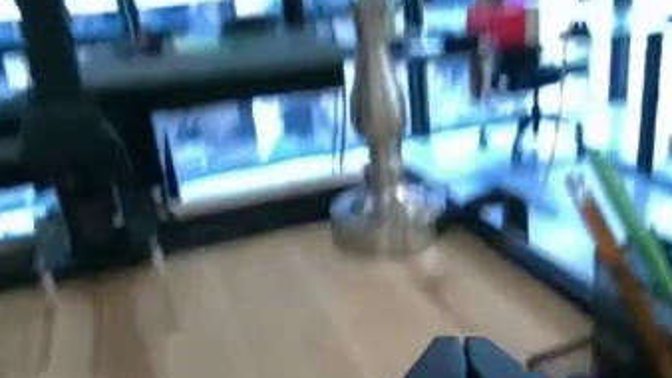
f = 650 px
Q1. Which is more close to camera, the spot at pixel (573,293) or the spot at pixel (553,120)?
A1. The spot at pixel (573,293).

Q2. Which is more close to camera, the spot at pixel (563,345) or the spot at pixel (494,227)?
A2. The spot at pixel (563,345).

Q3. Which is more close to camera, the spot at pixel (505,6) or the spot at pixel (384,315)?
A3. The spot at pixel (384,315).

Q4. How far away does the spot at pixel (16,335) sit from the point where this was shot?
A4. 57.9 cm.

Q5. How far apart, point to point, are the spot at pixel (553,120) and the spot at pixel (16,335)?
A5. 354.8 cm.

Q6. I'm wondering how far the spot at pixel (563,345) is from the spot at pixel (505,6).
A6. 220.0 cm.

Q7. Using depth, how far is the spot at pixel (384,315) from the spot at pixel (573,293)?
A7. 15.9 cm.

